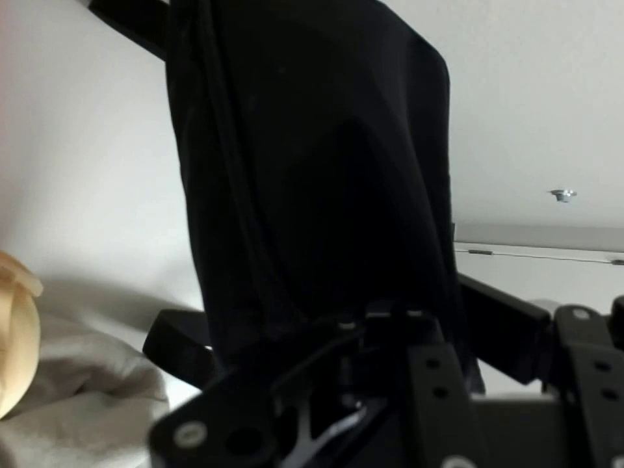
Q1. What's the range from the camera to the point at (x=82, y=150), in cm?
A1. 45.4 cm

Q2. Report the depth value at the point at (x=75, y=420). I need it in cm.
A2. 33.4 cm

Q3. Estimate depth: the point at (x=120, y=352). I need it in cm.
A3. 40.4 cm

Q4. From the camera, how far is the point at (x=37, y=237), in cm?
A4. 43.4 cm

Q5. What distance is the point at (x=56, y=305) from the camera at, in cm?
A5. 45.1 cm

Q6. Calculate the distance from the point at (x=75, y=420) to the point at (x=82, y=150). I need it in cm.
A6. 24.2 cm

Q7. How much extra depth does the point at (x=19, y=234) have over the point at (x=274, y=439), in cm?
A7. 33.7 cm

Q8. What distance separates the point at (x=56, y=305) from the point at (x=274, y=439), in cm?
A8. 42.9 cm

